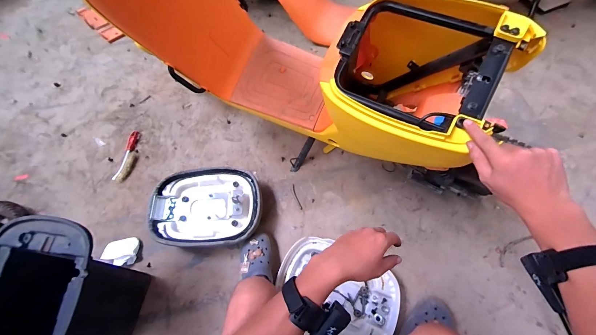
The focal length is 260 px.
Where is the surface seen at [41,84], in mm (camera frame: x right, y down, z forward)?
(-1166, -378, 1176)

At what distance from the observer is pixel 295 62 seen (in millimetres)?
850

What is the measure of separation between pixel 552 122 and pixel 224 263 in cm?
137.5

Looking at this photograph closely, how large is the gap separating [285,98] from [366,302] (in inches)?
27.07

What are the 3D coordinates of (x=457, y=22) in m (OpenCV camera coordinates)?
(0.299, -0.271, 0.483)

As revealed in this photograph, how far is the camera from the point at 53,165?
3.287 ft

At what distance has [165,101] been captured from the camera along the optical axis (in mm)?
1146

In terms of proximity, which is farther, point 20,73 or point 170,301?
point 20,73

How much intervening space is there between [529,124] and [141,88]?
5.429ft

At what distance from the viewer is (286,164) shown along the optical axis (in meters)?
1.009

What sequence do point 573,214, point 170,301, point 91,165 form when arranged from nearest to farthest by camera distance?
point 573,214
point 170,301
point 91,165

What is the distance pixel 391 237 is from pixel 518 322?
27.46 inches

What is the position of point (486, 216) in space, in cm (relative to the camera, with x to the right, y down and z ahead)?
(63.7, 16.5, 87.3)

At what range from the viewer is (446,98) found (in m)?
0.610

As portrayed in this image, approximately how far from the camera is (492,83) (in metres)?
0.428

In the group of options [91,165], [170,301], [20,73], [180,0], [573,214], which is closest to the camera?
[573,214]

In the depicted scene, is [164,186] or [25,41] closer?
[164,186]

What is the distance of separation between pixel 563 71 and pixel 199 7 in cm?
153.1

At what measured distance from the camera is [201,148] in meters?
1.048

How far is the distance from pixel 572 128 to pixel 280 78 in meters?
1.163

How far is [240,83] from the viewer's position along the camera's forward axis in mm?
894

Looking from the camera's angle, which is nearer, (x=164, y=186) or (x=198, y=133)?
(x=164, y=186)

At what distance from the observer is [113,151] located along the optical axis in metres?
1.032
